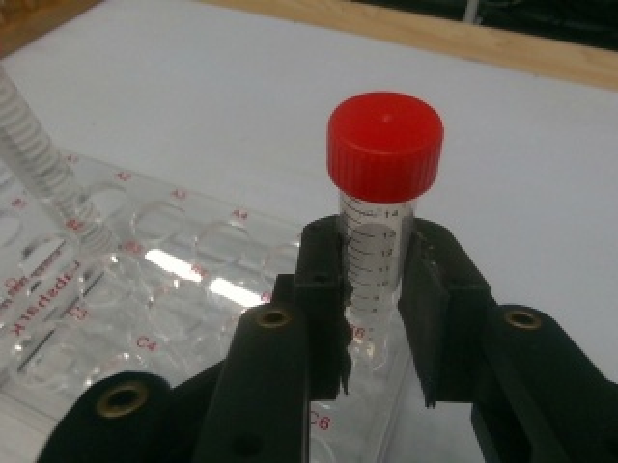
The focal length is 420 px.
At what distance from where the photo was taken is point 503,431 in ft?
0.214

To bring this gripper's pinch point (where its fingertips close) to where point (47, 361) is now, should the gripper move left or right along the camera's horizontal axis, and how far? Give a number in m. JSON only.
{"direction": "left", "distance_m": 0.086}

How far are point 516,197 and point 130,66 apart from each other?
29.4 cm

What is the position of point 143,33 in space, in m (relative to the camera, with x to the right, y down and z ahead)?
(-0.139, -0.168, 0.362)

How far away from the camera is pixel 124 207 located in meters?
0.144

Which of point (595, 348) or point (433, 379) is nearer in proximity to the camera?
point (433, 379)

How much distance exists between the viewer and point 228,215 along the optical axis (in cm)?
22.8

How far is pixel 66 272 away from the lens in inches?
5.15

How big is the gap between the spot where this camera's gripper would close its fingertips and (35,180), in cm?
10.9

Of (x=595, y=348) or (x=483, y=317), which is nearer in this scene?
(x=483, y=317)

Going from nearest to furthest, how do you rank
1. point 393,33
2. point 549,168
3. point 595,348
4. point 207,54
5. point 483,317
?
point 483,317
point 595,348
point 549,168
point 207,54
point 393,33

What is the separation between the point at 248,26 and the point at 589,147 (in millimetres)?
281

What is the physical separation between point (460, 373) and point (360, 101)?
0.052 meters

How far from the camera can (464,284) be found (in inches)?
2.82

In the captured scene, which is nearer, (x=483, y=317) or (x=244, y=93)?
(x=483, y=317)

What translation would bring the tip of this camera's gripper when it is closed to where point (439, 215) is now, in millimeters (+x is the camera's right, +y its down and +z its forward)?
(55, -15, 109)

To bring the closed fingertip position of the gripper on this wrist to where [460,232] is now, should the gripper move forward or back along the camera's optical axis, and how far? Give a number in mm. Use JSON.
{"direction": "forward", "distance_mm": 101}

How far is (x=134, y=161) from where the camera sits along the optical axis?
0.861 feet

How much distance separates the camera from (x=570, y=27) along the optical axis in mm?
1496

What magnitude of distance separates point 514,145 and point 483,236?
0.254 ft

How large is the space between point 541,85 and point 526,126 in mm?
51

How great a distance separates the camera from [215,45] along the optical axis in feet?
1.125

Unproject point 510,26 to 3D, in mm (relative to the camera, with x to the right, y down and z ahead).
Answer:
(758, -772, 1525)

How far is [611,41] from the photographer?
1.426 meters

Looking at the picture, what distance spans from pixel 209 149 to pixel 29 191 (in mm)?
131

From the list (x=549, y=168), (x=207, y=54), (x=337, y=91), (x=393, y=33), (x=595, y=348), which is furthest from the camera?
(x=393, y=33)

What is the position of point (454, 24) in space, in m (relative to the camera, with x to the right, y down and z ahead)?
(0.137, -0.195, 0.385)
